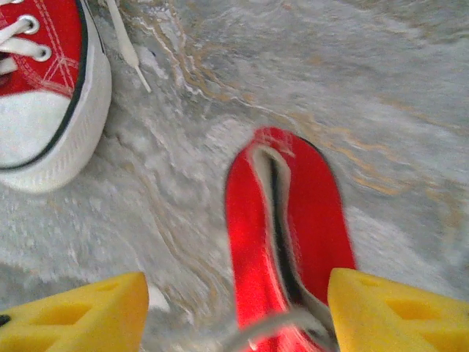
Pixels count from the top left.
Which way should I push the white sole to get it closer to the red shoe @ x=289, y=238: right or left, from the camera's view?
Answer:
Right.
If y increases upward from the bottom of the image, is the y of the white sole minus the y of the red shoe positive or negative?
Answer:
Positive.
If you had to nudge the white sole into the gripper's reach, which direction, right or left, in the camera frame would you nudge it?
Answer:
Right.
